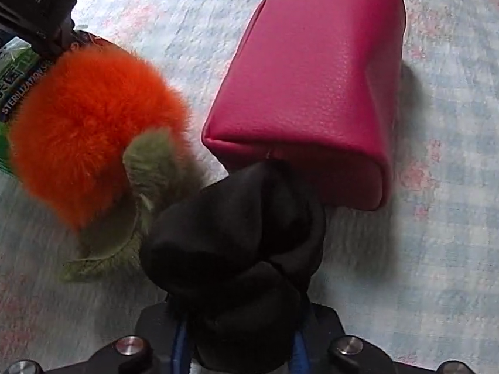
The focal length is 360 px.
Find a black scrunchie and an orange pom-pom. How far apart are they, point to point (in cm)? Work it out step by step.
Black scrunchie: pixel (236, 255), depth ≈ 8.7 cm
Orange pom-pom: pixel (70, 133), depth ≈ 11.4 cm
Offset across the image ≈ 6.7 cm
Depth offset = 11.4 - 8.7 = 2.7 cm
Total distance = √(offset across the image² + depth offset²) = √(6.7² + 2.7²) = 7.2 cm
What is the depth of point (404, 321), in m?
0.11
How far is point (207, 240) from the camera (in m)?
0.09
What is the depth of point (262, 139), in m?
0.12
